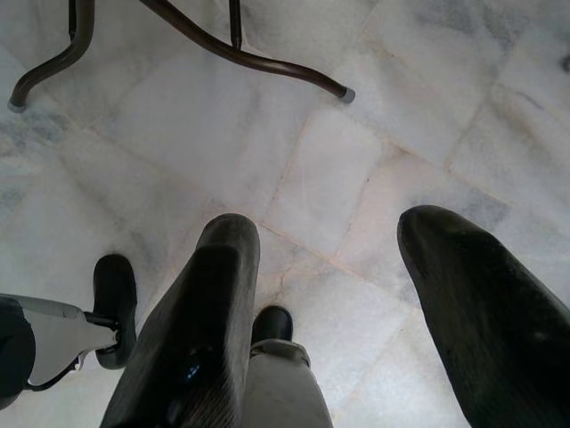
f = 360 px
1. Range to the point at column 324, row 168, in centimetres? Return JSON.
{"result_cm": 65.7}
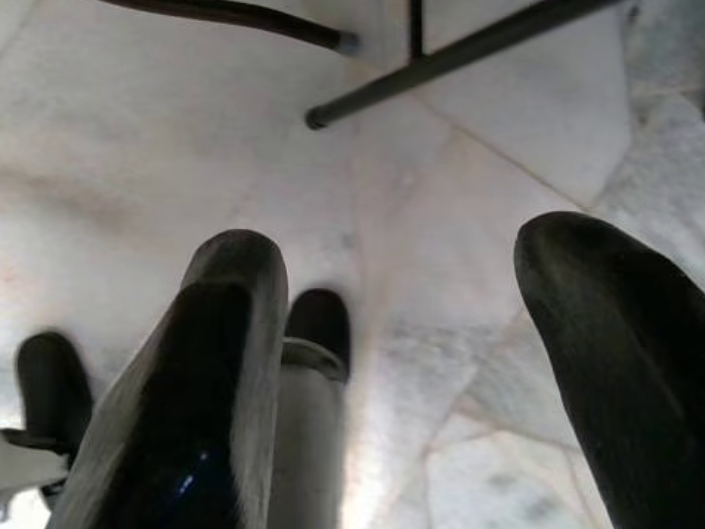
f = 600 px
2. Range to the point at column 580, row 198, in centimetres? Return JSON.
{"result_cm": 64.5}
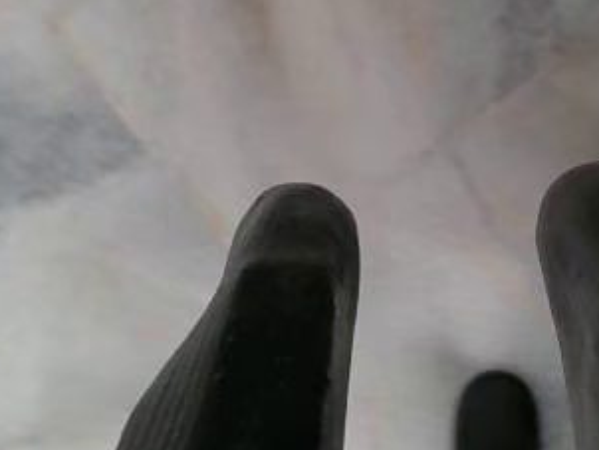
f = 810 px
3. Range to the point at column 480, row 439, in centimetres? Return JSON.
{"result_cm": 62.2}
